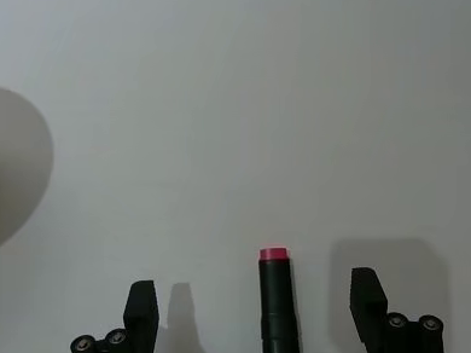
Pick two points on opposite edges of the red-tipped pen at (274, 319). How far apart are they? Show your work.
Actual size: about 1.5 cm
Opposite edges: (261, 320), (297, 318)
Size in the image = sqrt((297 - 261)^2 + (320 - 318)^2) = 36 px
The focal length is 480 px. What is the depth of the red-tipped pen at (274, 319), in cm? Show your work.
Distance from the camera = focal length * actual size / size in the image = 480 * 1.5 / 36 = 20.0 cm
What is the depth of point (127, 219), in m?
0.232
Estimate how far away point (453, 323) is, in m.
0.218
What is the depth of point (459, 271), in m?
0.224
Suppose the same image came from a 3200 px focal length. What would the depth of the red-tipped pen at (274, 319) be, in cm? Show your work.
Distance from the camera = focal length * actual size / size in the image = 3200 * 1.5 / 36 = 133.3 cm
